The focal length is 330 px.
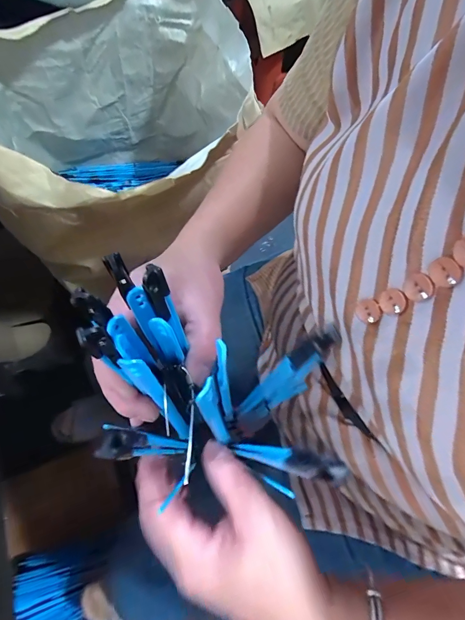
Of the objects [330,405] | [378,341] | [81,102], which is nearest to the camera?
[378,341]

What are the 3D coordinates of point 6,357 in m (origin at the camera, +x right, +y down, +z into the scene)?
(-0.530, 0.106, 0.754)

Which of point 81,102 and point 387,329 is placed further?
point 81,102

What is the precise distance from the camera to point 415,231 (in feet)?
0.481

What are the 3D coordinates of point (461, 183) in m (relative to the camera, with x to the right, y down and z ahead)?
(0.088, -0.050, 0.133)

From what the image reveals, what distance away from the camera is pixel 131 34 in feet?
1.654

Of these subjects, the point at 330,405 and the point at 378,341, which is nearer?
the point at 378,341

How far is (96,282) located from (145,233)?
126mm

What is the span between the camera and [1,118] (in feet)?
1.711

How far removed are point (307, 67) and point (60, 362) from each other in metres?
0.975

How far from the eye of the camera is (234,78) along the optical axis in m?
0.411

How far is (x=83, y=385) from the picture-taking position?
103.2 centimetres

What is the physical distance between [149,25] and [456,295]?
2.087ft

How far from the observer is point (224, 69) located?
17.41 inches

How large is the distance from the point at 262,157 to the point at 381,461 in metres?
0.254

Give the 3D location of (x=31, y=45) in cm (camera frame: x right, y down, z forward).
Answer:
(-31.3, -41.1, 45.8)

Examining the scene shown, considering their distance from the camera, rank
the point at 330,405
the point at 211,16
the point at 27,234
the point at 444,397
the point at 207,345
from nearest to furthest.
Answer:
the point at 444,397 < the point at 207,345 < the point at 330,405 < the point at 27,234 < the point at 211,16

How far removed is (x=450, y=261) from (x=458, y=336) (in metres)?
0.030

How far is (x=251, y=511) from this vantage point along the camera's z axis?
0.212 m

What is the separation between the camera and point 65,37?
18.64 inches

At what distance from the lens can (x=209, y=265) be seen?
225 mm

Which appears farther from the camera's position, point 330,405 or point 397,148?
point 330,405

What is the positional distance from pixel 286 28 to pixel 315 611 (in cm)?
140.4
